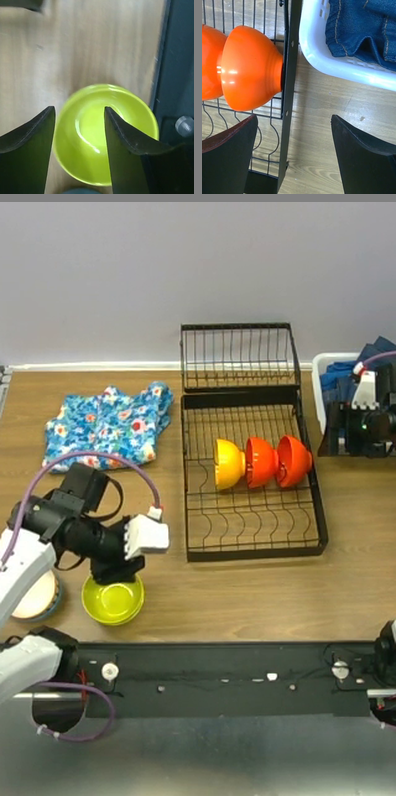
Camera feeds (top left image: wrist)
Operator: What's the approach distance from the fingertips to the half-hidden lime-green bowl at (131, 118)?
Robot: 42 mm.
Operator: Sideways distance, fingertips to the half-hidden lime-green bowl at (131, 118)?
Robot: Right by 63 mm.
